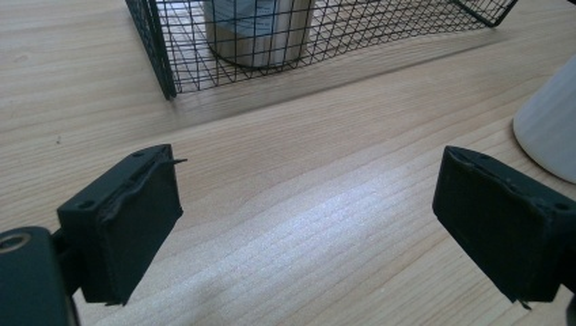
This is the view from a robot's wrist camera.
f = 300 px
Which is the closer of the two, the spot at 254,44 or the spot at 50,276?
spot at 50,276
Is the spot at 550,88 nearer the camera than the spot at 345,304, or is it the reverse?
spot at 345,304
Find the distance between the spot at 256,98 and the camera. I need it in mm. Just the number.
219
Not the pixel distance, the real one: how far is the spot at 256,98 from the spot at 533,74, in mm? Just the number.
280
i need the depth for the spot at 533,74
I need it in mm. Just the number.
290
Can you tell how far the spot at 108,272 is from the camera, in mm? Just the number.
65
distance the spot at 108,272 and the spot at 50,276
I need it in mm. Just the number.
15
